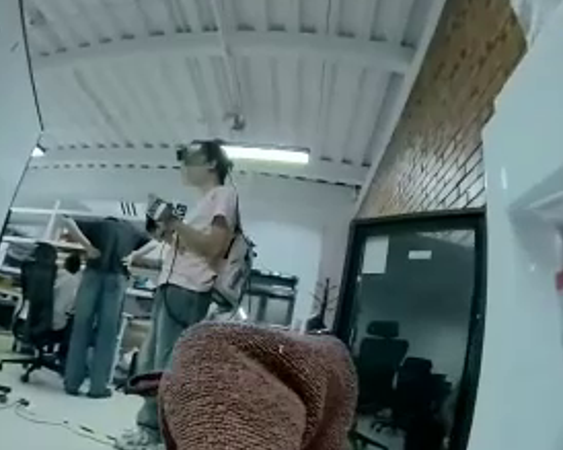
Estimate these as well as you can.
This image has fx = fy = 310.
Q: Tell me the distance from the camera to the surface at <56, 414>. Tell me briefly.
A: 1.31 m or so.
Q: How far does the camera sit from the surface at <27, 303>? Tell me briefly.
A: Looks like 2.03 m.
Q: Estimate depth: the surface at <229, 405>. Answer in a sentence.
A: It's about 0.08 m away.
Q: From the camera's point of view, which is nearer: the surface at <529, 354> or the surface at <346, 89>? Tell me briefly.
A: Closer: the surface at <529, 354>
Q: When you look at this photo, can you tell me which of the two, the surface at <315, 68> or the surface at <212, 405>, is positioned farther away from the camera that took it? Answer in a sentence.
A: The surface at <315, 68> is the farther one.
